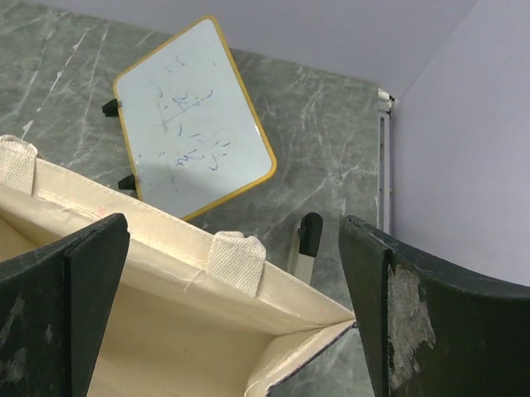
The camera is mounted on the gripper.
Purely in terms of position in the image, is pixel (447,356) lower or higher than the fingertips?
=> Lower.
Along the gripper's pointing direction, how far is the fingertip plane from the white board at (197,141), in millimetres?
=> Roughly 281 millimetres.
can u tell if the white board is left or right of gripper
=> Left.
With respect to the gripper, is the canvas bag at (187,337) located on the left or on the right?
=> Left.
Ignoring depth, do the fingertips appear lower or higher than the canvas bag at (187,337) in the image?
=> Higher.
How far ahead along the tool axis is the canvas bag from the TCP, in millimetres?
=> Roughly 50 millimetres.
